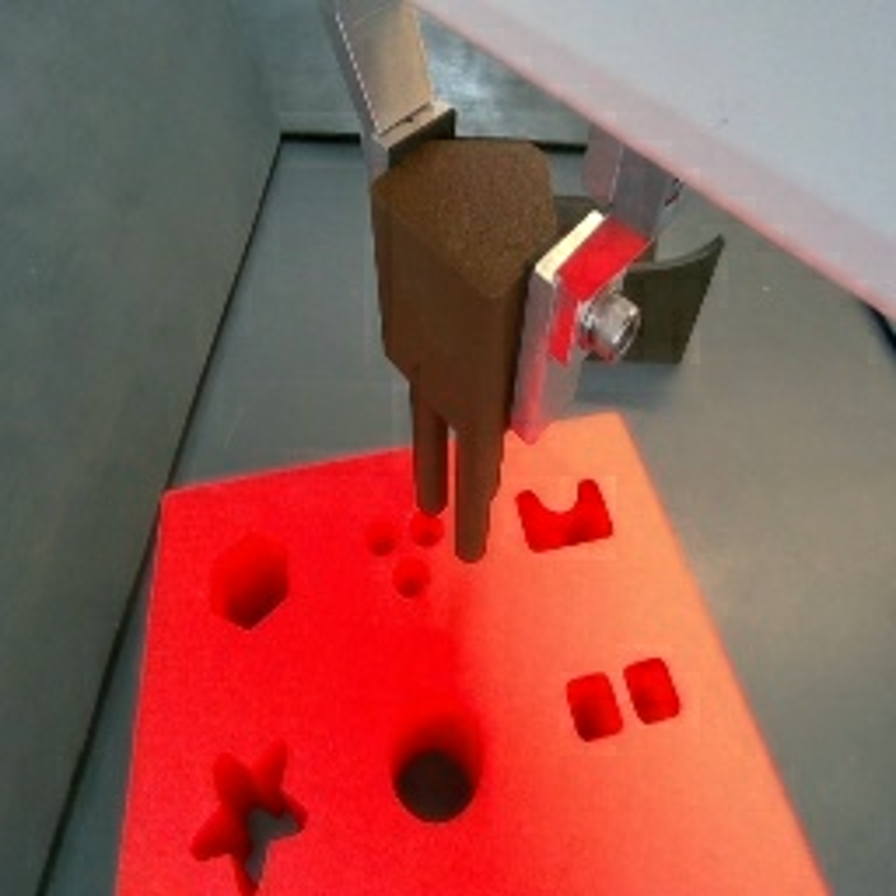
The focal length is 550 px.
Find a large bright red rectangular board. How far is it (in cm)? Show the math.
Position in the image: (565, 712)
Edge pixels: (148, 656), (722, 656)
Apparent size = 722 - 148 = 574 px
Physical size ≈ 23.0 cm
Distance = focal length · physical size / apparent size = 550 · 23.0 / 574 = 22.0 cm
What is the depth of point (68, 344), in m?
0.288
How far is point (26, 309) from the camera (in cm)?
27.5
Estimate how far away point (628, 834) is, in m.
0.187
